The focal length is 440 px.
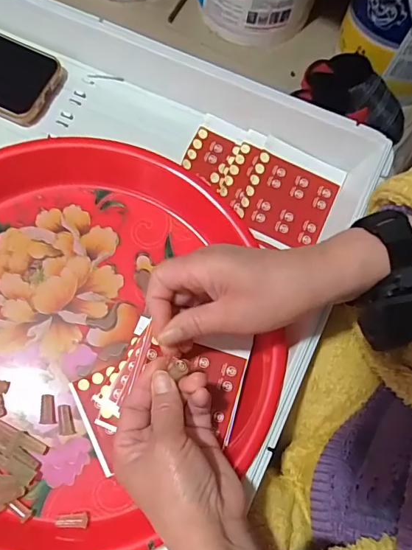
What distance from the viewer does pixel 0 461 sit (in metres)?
0.308

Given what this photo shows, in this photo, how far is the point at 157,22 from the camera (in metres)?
1.155

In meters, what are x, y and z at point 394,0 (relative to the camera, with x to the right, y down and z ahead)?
(0.330, -0.478, 0.930)

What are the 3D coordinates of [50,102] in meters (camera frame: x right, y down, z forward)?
(-0.154, -0.157, 0.437)

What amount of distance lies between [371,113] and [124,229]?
77.5 centimetres

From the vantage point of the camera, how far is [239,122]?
1.468ft

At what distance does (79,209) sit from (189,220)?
10.0 centimetres

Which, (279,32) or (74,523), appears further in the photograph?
(279,32)

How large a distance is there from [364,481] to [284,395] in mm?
80

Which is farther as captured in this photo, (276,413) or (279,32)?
(279,32)

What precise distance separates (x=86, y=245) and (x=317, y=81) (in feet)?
2.701

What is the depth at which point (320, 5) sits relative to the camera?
1135 mm

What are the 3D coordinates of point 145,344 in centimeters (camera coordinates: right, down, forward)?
(-5.2, 6.2, 34.7)

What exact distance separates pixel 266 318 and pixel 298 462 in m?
0.167

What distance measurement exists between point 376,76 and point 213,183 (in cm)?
73.3

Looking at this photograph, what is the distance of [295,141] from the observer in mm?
442

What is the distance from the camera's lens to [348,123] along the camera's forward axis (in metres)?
0.424

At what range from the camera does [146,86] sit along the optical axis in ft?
1.497

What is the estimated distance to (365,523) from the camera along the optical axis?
0.877 ft

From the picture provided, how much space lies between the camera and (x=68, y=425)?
12.94 inches
